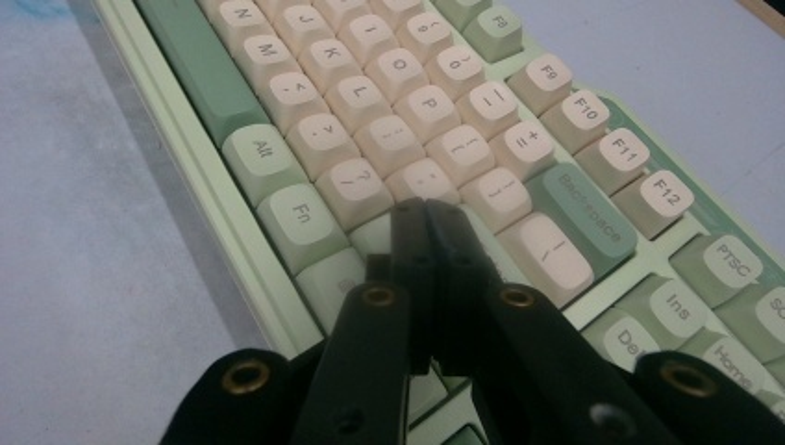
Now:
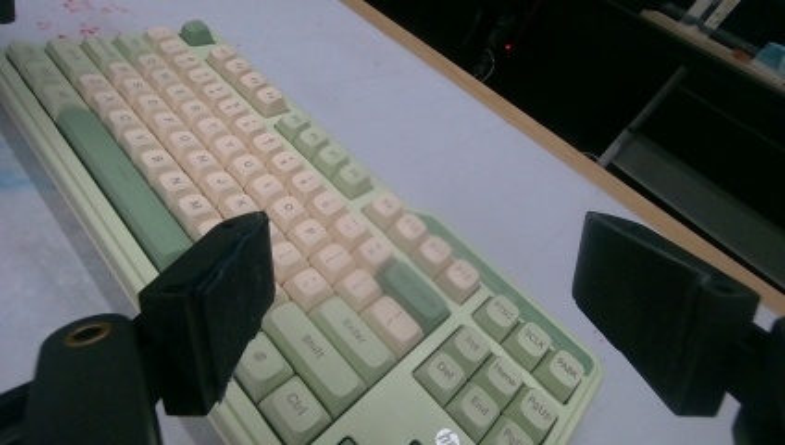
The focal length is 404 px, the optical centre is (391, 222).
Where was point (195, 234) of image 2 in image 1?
[265, 93]
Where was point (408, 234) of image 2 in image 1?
[580, 122]
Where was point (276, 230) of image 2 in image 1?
[381, 98]
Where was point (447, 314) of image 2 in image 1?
[631, 252]
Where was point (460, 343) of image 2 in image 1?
[657, 306]
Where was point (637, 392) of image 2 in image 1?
out of view
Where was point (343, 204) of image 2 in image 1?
[481, 67]
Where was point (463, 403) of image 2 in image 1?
hidden
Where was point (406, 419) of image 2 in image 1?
hidden
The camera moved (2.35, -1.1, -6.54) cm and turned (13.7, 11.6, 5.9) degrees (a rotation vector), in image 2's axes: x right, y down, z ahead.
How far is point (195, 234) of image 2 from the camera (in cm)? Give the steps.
Same point in image 1: (265, 93)
Lens distortion: small
With the camera's turn undone = (265, 93) rotated by (-13.7, -11.6, -5.9) degrees = (167, 205)
Disparity in y = 205 - 234 = -29 px
Pixels from centre = 205 - 222 = -17 px
Depth = (focal length * move down - pixels from centre * move ahead) / disparity = (404 * (-1.1) - (-17) * (-6.54)) / (-29) = (-444.4 - 111.18) / (-29) = -555.58 / (-29) = 19.2 cm
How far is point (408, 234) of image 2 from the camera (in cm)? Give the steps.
Same point in image 1: (580, 122)
Lens distortion: small
With the camera's turn undone = (580, 122) rotated by (-13.7, -11.6, -5.9) degrees = (478, 211)
Disparity in x = 478 - 408 = 70 px
Pixels from centre = 478 - 391 = 87 px
Depth = (focal length * move right - pixels from centre * move ahead) / disparity = (404 * 2.35 - 87 * (-6.54)) / 70 = (949.4 - (-568.98)) / 70 = 1518.38 / 70 = 21.7 cm
